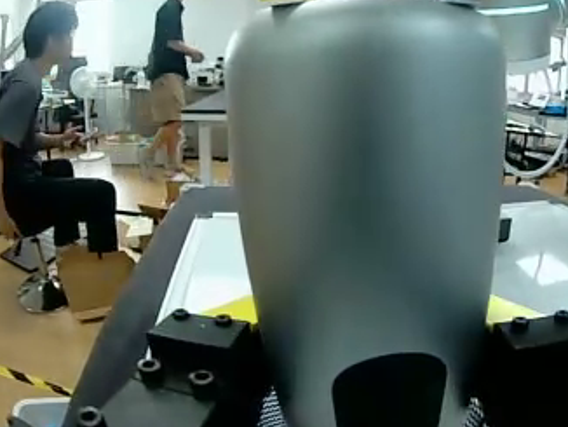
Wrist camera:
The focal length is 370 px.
Along the camera's viewing axis, pixel <82, 18> is 444 centimetres out.
Along the camera's viewing axis, pixel <467, 347> is 8 centimetres out.
Along the camera's viewing axis, pixel <94, 126> is 442 centimetres out.
Along the camera's viewing axis, pixel <190, 93> is 376 centimetres out.
Along the camera's viewing axis, pixel <312, 396> is 9 centimetres out.
Along the camera's viewing axis, pixel <387, 283> is 7 centimetres out.
